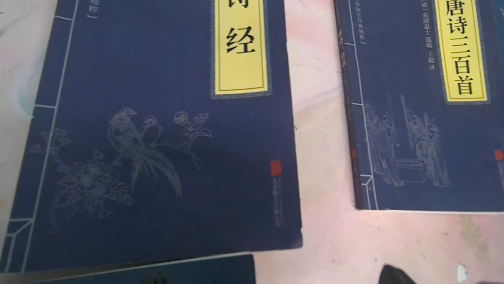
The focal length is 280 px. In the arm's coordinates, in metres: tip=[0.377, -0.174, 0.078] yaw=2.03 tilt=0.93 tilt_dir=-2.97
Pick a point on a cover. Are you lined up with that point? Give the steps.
Cover: pixel (160, 165)
Spot straight below the gripper: (250, 267)
Gap right in the picture ≈ -0.041 m
Gap up in the picture ≈ 0.041 m
Picture right, in the arm's axes = (cos(yaw), sin(yaw)) = (cos(2.03), sin(2.03)) = (-0.443, 0.896)
Picture up, in the arm's axes = (-sin(yaw), cos(yaw)) = (-0.896, -0.443)
Move = gap right × picture right + gap up × picture up = -0.041 × (-0.443, 0.896) + 0.041 × (-0.896, -0.443) = (-0.019, -0.055) m
New position = tip + move = (0.377, -0.174) + (-0.019, -0.055) = (0.358, -0.229) m
Length of the move = √((-0.019)² + (-0.055)²) = 0.058 m
Lined up (within 0.02 m)? 0.058 ≥ 0.02, so no
